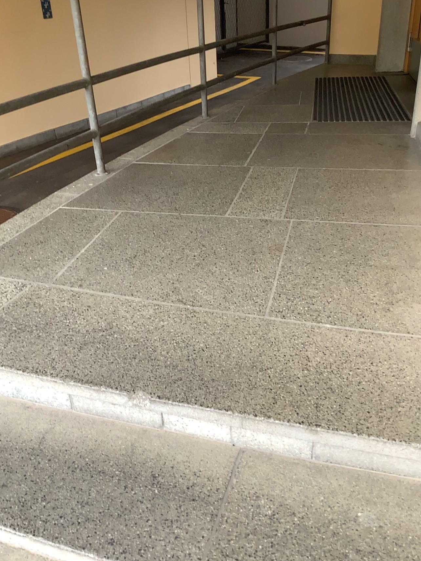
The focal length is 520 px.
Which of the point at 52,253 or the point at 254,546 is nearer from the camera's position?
the point at 254,546

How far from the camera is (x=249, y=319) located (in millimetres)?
1546

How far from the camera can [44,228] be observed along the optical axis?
220 cm

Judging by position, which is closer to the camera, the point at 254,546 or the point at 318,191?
the point at 254,546

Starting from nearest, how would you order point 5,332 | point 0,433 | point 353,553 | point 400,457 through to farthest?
1. point 353,553
2. point 400,457
3. point 0,433
4. point 5,332

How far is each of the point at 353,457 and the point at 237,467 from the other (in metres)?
0.27

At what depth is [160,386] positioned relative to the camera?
4.33 feet

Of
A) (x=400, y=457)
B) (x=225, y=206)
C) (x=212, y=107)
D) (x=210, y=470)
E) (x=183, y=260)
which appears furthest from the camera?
(x=212, y=107)

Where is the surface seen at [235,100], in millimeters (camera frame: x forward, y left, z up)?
(4200, -199, 1463)

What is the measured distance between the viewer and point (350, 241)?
77.1 inches

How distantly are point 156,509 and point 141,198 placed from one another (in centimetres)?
156

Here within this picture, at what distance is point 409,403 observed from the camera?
122cm

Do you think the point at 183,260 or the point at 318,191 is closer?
the point at 183,260

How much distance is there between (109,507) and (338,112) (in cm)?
328

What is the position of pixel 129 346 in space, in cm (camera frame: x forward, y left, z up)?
(146, 23, -18)

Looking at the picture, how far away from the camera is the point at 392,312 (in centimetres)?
154

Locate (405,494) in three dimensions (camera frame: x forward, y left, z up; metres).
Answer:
(1.18, -0.44, -0.48)

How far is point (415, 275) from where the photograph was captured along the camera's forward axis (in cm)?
171

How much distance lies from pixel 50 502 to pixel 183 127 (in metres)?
2.74

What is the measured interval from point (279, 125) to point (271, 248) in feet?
6.01

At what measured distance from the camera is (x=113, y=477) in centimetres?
126

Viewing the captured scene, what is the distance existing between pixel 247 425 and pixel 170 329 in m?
0.39

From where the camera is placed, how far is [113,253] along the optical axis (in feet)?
6.45
